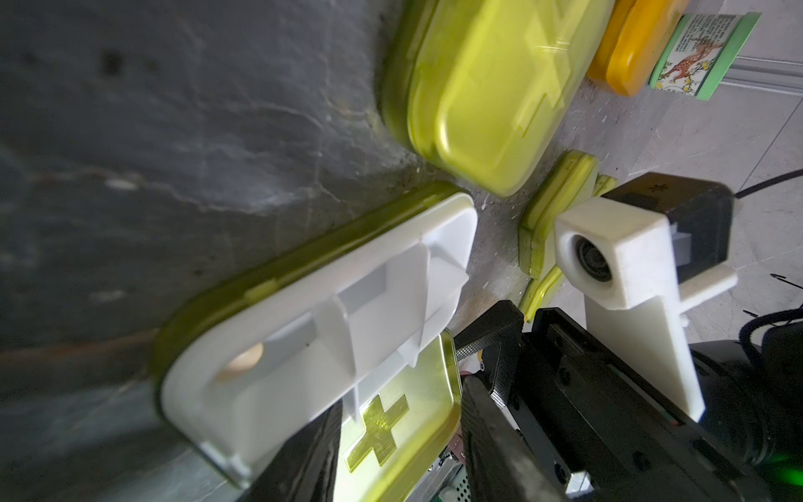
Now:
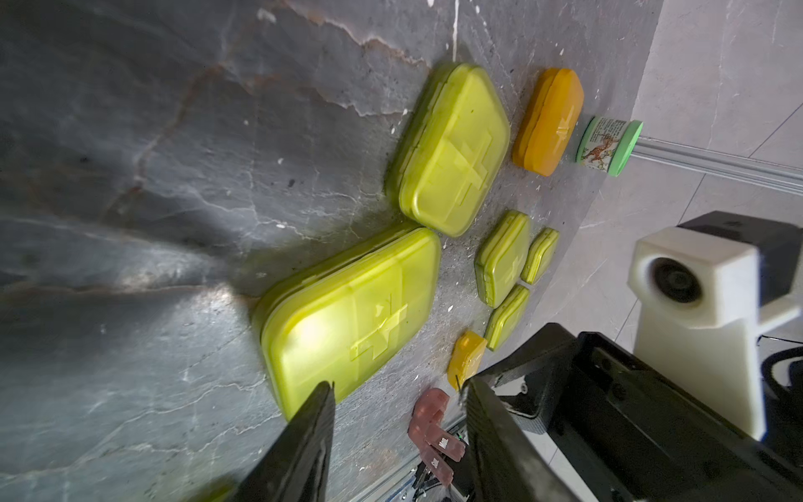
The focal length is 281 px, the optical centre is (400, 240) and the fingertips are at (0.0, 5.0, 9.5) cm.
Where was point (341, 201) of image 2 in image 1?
[286, 125]
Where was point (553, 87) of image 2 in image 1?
out of view
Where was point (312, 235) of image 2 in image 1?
[227, 202]
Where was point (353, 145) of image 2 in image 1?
out of view
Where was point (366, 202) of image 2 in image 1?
[347, 129]
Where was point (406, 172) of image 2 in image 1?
[420, 56]
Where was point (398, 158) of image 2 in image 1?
[405, 28]
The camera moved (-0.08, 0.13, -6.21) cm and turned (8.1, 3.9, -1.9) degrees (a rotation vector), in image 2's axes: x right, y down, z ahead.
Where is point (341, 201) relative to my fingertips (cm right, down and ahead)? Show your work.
Same point in image 1: (286, 125)
Lens distortion: small
Corrected for the turn = (286, 125) rotated by (-8.1, -3.9, 1.9) degrees = (272, 163)
Shift in x = 272 − 341 = -69 px
Pixels from centre = 272 − 400 = -128 px
Depth = (focal length × move right − pixels from centre × move ahead) / shift = (281 × (-0.08) − (-128) × (-6.21)) / (-69) = (-22.48 − 794.88) / (-69) = -817.36 / (-69) = 11.8 cm
Right of the camera ≈ -2.5 cm
Down from the camera ≈ -1.5 cm
Offset = (right, down, depth) − fingertips = (-2.5, -1.5, 11.8) − (0.0, 5.0, 9.5) = (-2.5, -6.5, 2.3) cm
Between the fingers? no
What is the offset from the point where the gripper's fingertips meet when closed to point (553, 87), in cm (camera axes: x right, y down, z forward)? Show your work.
Same point in image 1: out of view, so can't triangulate
Estimated depth ≈ 20.0 cm
Right of the camera ≈ 10.9 cm
Down from the camera ≈ -10.2 cm
Offset = (right, down, depth) − fingertips = (10.9, -10.2, 20.0) − (0.0, 5.0, 9.5) = (10.9, -15.2, 10.5) cm
Between the fingers? no
